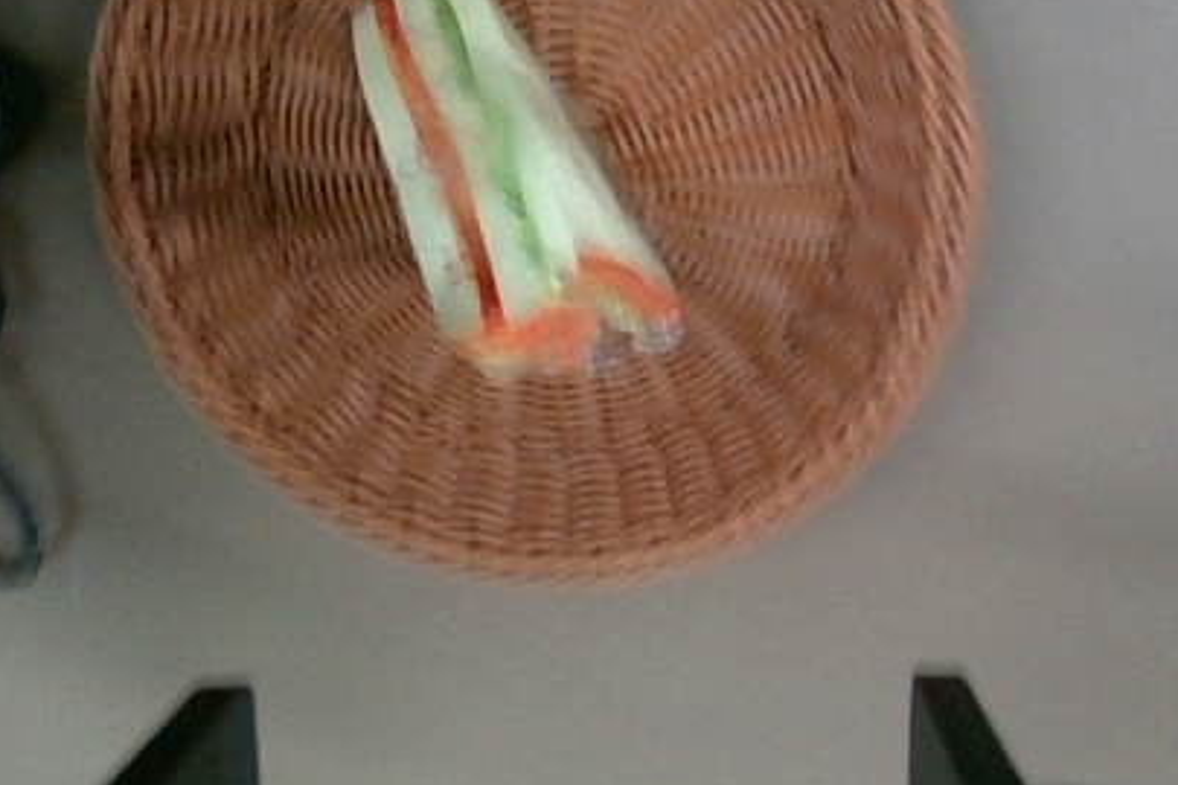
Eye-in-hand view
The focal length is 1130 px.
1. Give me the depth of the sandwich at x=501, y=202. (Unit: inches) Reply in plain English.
From where the picture was taken, the sandwich at x=501, y=202 is about 12 in away.
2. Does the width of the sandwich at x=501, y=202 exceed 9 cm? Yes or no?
no
